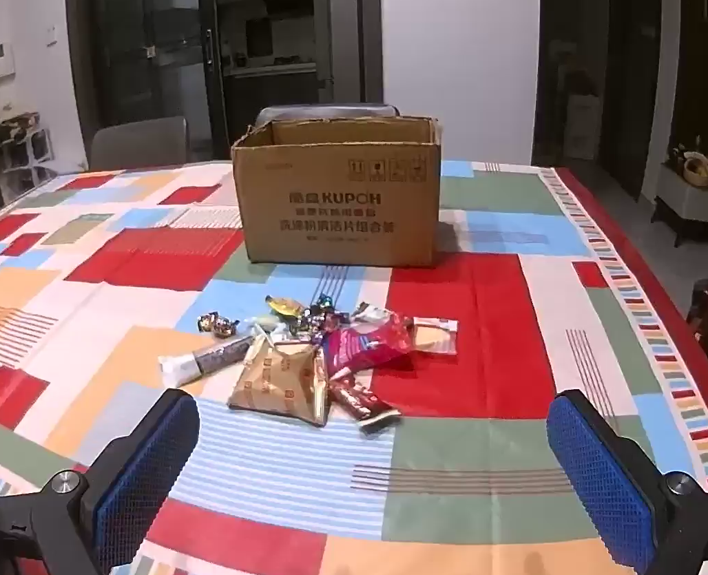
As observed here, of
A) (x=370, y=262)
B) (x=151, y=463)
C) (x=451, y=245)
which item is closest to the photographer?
(x=151, y=463)

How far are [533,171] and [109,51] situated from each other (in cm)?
205.5

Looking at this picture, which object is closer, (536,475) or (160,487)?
(160,487)

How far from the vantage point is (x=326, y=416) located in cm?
32.1

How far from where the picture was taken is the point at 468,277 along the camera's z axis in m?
0.47

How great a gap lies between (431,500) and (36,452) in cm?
32.8

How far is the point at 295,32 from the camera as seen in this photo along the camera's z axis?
3.43 metres

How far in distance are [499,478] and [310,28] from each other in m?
4.05

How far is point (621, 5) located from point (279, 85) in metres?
2.99

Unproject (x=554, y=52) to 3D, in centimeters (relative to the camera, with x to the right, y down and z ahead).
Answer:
(173.3, -203.5, 299.2)

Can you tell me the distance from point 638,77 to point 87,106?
3.52m

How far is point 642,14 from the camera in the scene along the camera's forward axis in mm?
1995

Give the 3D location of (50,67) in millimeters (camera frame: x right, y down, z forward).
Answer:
(-1625, -1124, 1587)

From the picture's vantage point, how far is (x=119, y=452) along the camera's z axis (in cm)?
7.6

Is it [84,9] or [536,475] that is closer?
[536,475]

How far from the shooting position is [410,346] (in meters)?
0.35

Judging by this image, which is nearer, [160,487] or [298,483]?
[160,487]

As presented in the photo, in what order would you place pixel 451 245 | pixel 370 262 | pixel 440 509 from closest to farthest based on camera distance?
pixel 440 509 → pixel 370 262 → pixel 451 245

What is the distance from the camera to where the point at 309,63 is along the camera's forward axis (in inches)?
129.91

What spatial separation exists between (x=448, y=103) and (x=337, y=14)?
2.040ft

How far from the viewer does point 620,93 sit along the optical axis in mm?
2614

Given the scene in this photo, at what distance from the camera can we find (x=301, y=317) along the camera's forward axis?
0.40 meters

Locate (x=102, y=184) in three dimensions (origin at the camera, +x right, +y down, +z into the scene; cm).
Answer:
(-63.5, -24.7, 90.9)
